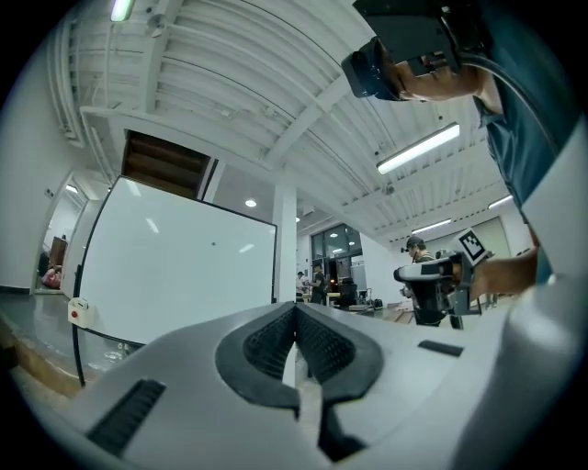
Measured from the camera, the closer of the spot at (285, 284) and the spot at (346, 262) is the spot at (285, 284).
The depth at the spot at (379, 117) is 1.1 m.
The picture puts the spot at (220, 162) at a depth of 1.5 m.
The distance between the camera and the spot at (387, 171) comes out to 1.4 m.
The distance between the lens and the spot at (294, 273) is 1.5 m.
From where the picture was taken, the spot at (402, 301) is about 3.7 m away.
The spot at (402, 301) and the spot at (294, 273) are 4.6 m apart.
